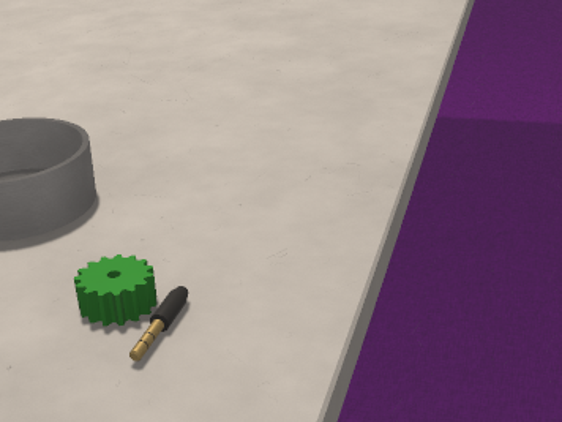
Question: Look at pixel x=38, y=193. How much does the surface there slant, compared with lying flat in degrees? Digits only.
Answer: 89

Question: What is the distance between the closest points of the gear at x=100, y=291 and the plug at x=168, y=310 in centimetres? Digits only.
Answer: 0.6

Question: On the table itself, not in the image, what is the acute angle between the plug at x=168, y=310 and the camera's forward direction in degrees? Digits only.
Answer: 18

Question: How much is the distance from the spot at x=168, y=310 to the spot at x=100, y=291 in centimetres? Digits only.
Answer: 3.6

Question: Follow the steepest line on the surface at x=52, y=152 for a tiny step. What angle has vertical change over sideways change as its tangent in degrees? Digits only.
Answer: 89

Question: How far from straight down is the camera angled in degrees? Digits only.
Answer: 63

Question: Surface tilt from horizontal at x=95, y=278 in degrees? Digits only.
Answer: 0

